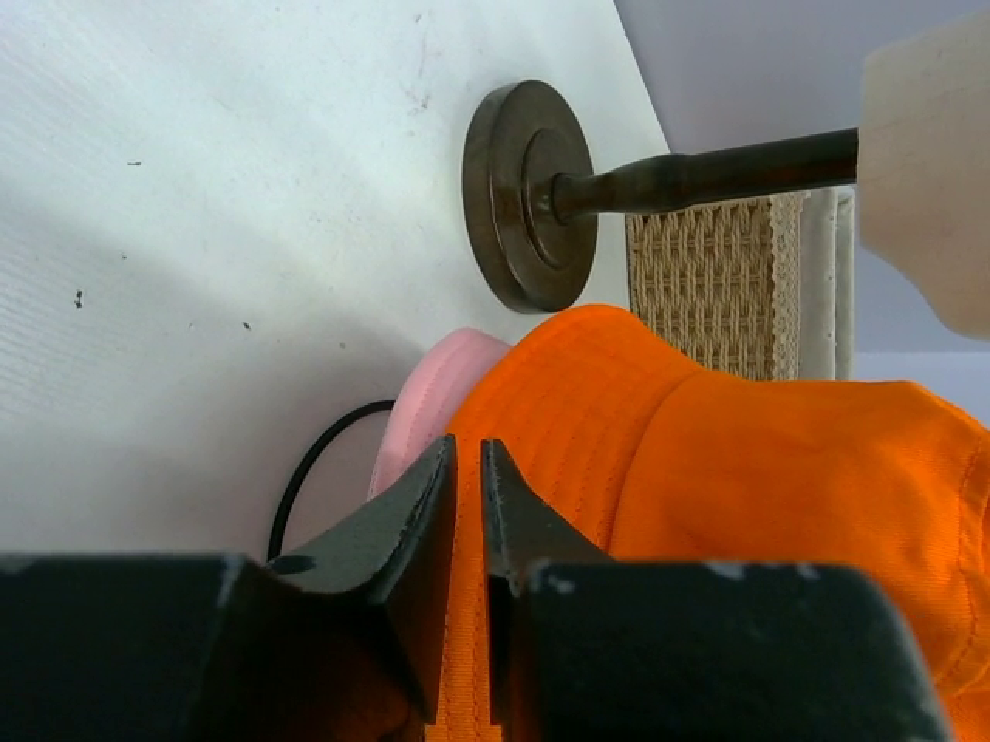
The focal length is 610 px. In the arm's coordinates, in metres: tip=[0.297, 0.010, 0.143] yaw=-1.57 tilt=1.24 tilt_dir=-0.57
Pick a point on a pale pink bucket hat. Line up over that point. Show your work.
Pale pink bucket hat: pixel (418, 428)
Where the gripper would land: (181, 428)
Gap right in the image: about 0.014 m
Gap up in the image: about 0.003 m
Image right, in the arm's axes = (cos(yaw), sin(yaw)) = (cos(-1.57), sin(-1.57)) = (0.001, -1.000)
Image up, in the arm's axes = (-sin(yaw), cos(yaw)) = (1.000, 0.001)
Move = gap right * image right + gap up * image up = 0.014 * (0.001, -1.000) + 0.003 * (1.000, 0.001) = (0.003, -0.014) m
Goal = tip + move = (0.297, 0.010) + (0.003, -0.014) = (0.300, -0.004) m
Length of the move = sqrt(0.003^2 + (-0.014)^2) = 0.014 m
Lined up to begin with (within 0.02 m)? 0.014 < 0.02, so yes
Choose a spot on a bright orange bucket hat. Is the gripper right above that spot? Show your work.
Bright orange bucket hat: pixel (672, 459)
Where the gripper would land: (181, 428)
Gap right in the image: about 0.047 m
Gap up in the image: about -0.004 m
Image right, in the arm's axes = (cos(yaw), sin(yaw)) = (cos(-1.57), sin(-1.57)) = (0.001, -1.000)
Image up, in the arm's axes = (-sin(yaw), cos(yaw)) = (1.000, 0.001)
Move = gap right * image right + gap up * image up = 0.047 * (0.001, -1.000) + (-0.004) * (1.000, 0.001) = (-0.004, -0.047) m
Goal = tip + move = (0.297, 0.010) + (-0.004, -0.047) = (0.293, -0.037) m
Length of the move = sqrt((-0.004)^2 + (-0.047)^2) = 0.047 m
Lined up (within 0.02 m)? 0.047 >= 0.02, so no
